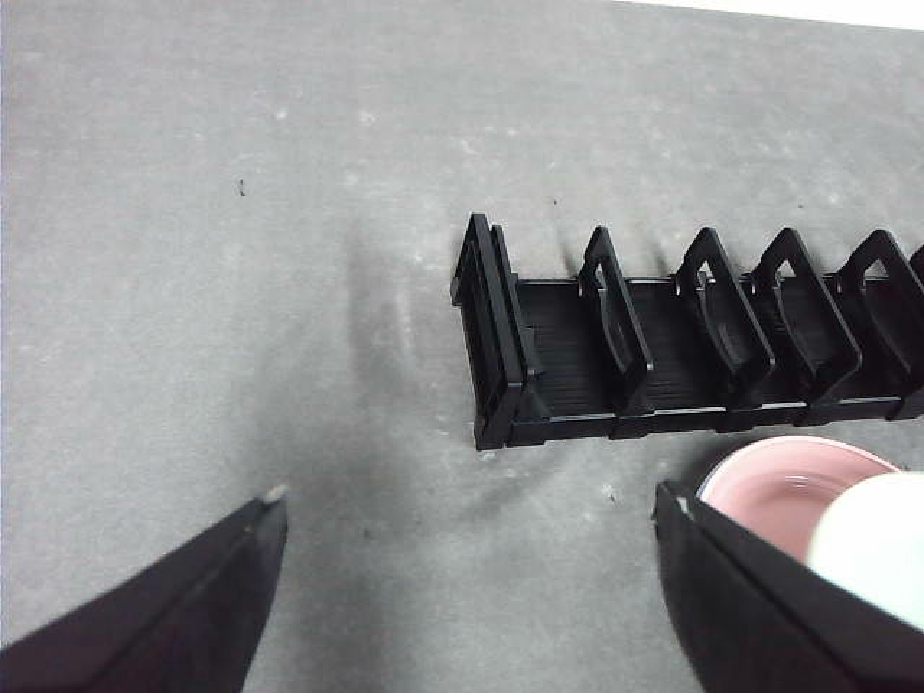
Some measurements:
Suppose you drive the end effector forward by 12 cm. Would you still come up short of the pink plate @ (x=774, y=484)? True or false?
True.
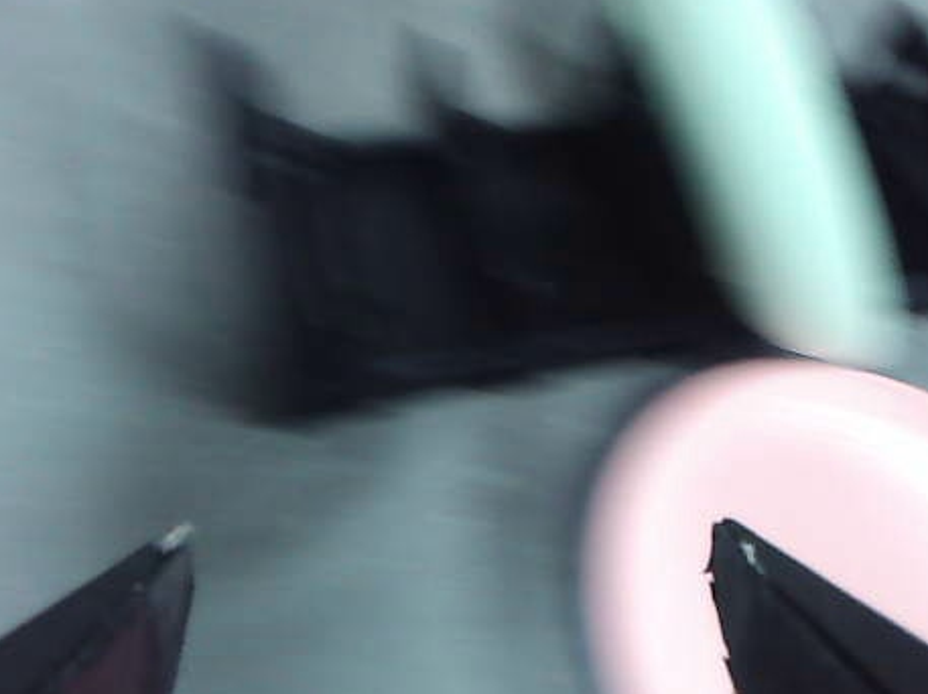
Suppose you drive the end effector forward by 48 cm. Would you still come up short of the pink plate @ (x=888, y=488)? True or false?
False.
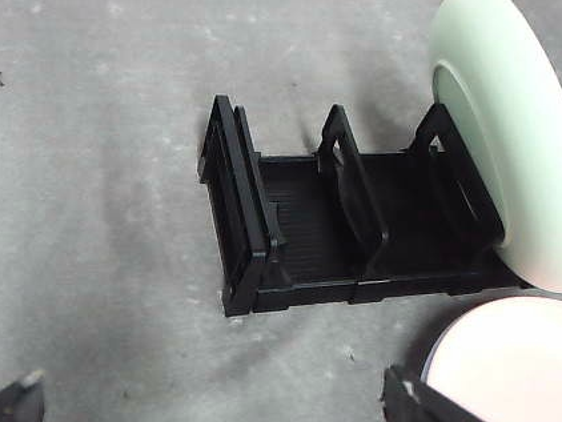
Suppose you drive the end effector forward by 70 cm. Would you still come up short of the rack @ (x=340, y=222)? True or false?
False.
